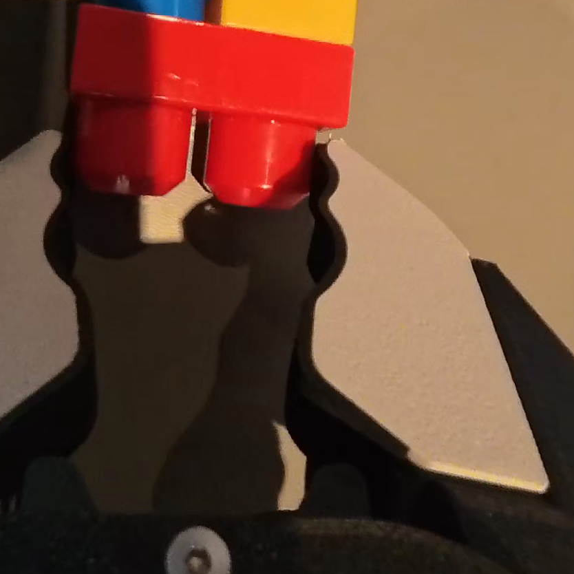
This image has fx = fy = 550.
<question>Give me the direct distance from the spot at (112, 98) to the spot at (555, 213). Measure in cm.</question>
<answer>Around 14.4 centimeters.</answer>
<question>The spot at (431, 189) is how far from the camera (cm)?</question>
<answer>17.3 centimeters.</answer>
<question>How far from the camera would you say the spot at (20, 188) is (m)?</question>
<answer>0.095 meters or so.</answer>
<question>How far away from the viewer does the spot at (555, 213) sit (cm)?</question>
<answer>Its depth is about 18.9 centimeters.</answer>
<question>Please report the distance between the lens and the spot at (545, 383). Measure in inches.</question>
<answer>Its depth is about 3.3 inches.</answer>
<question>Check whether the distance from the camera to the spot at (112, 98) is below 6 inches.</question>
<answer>Yes</answer>
